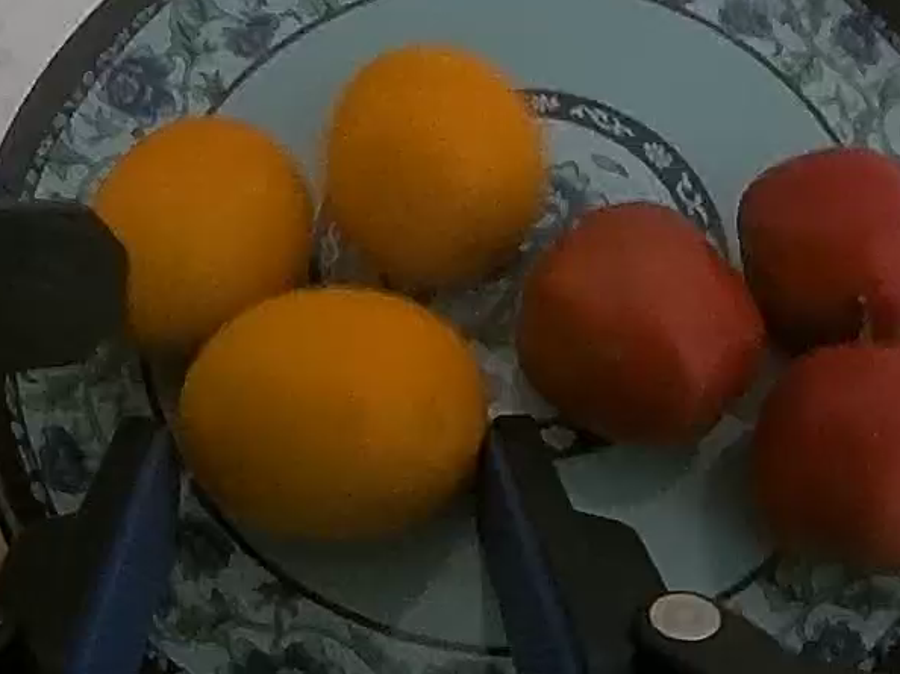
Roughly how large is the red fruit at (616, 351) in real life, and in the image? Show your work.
Real span ≈ 2.9 cm
Endpoints: (561, 412), (712, 247)
Span in pixels = √((712 − 561)² + (412 − 247)²) = 224 px
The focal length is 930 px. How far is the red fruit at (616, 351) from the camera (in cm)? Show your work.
Distance = focal length × real span / span in pixels = 930 × 2.9 / 224 = 12.0 cm
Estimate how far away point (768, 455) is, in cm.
10.4
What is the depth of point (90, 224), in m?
0.101
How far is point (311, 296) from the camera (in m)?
0.116
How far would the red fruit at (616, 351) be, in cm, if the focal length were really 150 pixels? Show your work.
Distance = focal length × real span / span in pixels = 150 × 2.9 / 224 = 1.9 cm
